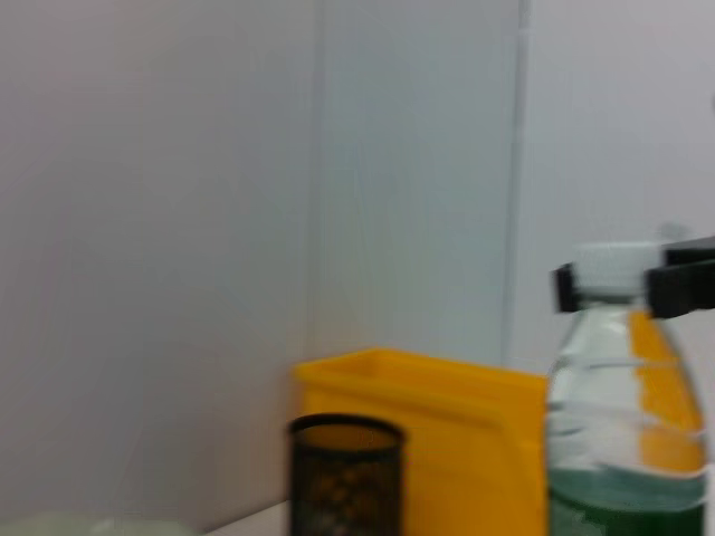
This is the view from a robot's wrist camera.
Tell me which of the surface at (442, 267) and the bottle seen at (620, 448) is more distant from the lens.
Looks like the surface at (442, 267).
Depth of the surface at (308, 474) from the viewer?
Approximately 0.42 metres.
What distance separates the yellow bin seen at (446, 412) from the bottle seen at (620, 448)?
Roughly 0.25 metres in a straight line.
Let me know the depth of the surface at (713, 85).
Around 0.78 metres.
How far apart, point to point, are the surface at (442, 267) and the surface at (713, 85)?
0.37 metres
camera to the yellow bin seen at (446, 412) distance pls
I'd estimate 0.50 metres.
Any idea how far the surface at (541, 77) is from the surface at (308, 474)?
approx 0.66 metres
